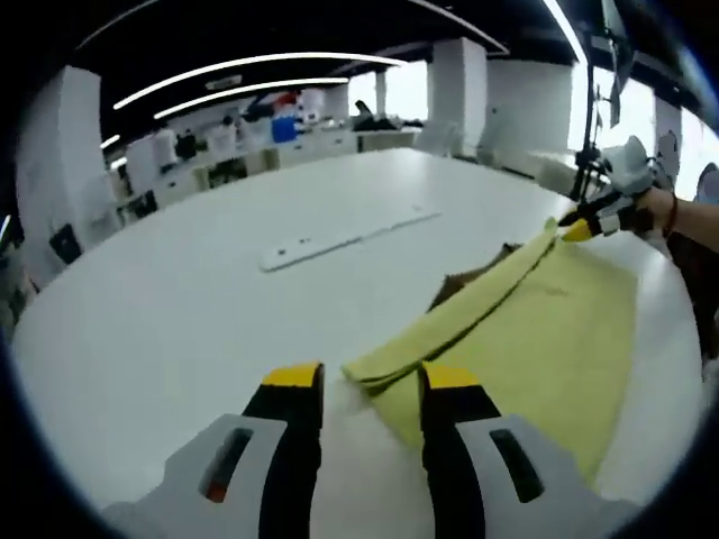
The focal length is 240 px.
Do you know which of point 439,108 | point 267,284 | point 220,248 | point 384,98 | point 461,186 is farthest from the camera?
point 384,98

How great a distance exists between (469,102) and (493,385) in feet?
14.262

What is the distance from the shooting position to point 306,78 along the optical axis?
15.026 ft

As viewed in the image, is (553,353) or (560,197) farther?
(560,197)

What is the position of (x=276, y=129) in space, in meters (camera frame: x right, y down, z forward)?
(-0.772, -1.193, 1.681)

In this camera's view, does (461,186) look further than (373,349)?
Yes

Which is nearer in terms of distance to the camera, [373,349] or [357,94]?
[373,349]

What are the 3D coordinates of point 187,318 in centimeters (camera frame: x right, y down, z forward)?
(-18.8, 4.9, 19.6)

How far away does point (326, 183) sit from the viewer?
1.753 feet

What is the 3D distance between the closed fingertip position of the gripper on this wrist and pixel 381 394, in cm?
3.3

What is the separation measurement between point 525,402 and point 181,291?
1.170 feet

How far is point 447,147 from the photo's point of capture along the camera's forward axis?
218.2 cm

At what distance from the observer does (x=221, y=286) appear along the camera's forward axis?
237 mm

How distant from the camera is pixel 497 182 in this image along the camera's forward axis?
1.814 ft

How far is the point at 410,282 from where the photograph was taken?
0.233 metres

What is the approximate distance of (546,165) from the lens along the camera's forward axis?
150.7 cm

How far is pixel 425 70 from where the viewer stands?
3.589m

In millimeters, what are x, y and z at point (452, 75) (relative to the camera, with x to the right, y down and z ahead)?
(1391, -3265, 2877)

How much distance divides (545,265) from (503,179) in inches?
18.85

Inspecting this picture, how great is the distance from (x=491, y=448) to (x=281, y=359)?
0.154 m

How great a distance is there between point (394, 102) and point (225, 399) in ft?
19.777

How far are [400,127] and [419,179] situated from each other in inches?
93.18

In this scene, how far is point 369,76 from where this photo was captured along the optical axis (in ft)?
15.068

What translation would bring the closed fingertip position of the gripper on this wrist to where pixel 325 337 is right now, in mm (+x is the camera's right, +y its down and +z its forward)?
(-31, 1, 58)

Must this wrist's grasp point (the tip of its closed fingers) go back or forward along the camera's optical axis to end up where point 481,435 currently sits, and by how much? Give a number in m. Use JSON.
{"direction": "back", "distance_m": 0.068}

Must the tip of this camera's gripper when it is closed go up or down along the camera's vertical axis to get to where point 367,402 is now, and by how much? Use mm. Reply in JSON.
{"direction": "down", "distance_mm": 32}

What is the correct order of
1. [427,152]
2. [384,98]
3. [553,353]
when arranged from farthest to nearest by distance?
[384,98] > [427,152] > [553,353]
